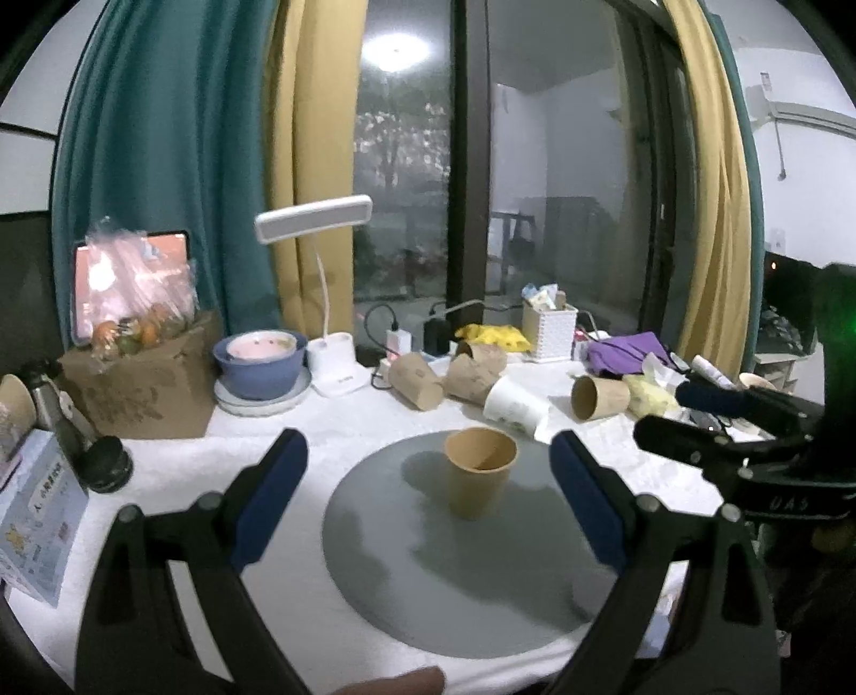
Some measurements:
Question: For someone facing the lens head-on, which arm, right or left, could reach the cardboard box at <159, 392> without crossing their body?
Answer: Right.

Question: In a horizontally flipped print of this photo, which half, right or left, should you tell a friend to check for the part of the cardboard box at <159, 392>?
Answer: Right.

